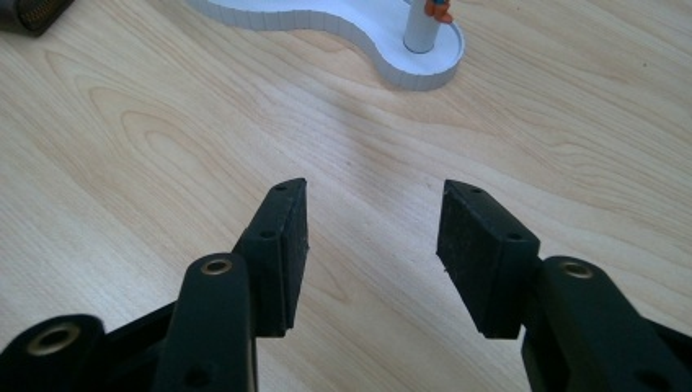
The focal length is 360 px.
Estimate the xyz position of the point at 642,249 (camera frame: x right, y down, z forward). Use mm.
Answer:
(164, 30, 194)

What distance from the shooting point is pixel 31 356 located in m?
0.052

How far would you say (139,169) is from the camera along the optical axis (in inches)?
7.88

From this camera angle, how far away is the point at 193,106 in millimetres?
217

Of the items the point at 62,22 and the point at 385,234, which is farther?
the point at 62,22

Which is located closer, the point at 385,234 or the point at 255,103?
the point at 385,234

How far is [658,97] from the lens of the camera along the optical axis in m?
0.235

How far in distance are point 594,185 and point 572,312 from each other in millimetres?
188

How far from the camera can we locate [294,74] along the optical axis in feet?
0.755

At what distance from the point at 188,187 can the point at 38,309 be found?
89 mm

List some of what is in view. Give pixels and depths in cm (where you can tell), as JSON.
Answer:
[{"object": "pouch", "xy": [28, 13]}, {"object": "white stand", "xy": [392, 31], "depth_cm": 22.9}]

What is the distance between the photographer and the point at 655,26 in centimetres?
26.1

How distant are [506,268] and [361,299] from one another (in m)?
0.113

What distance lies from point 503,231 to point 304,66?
0.192 metres

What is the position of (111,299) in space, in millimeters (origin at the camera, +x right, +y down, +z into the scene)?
(-115, 51, 173)

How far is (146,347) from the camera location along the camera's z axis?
0.215 feet

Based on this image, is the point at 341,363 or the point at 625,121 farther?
the point at 625,121

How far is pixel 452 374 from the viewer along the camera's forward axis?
0.167 m
